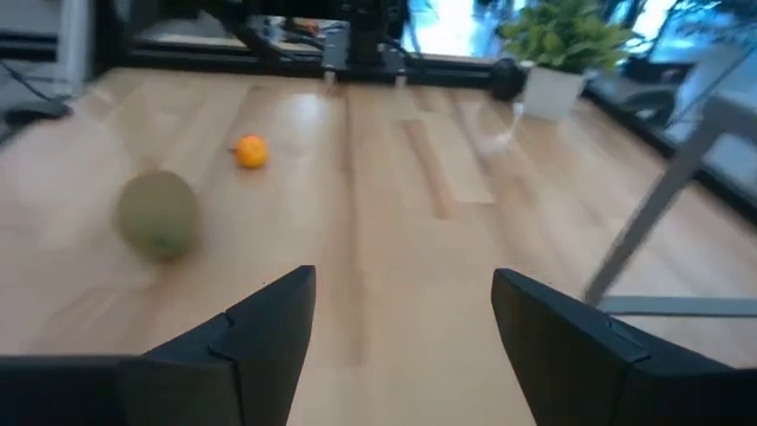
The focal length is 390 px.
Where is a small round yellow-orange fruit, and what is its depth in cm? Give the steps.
Position in the image: (251, 152)
Edge pixels: (234, 151), (267, 151)
Size in the image = 267 − 234 = 33 px
True size ≈ 3.0 cm
Depth = focal length × true size / size in the image = 390 × 3.0 / 33 = 35.5 cm
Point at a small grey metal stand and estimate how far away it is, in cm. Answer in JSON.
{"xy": [729, 118], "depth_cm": 17.3}
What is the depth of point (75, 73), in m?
0.466
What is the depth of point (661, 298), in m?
0.284
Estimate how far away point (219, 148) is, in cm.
39.8
